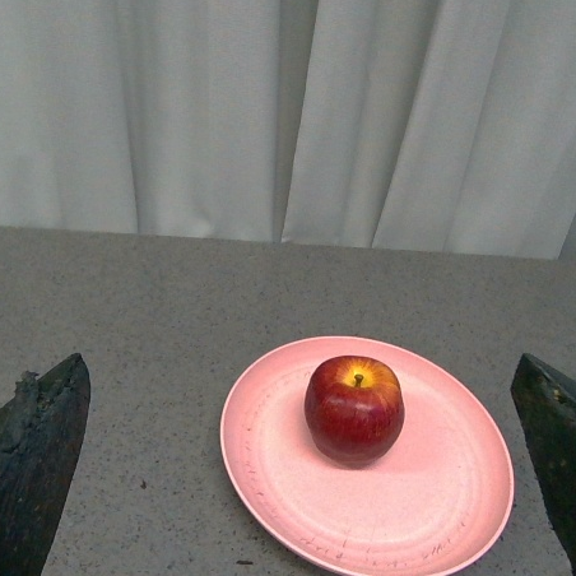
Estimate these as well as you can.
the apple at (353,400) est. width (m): 0.072
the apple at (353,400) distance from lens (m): 0.366
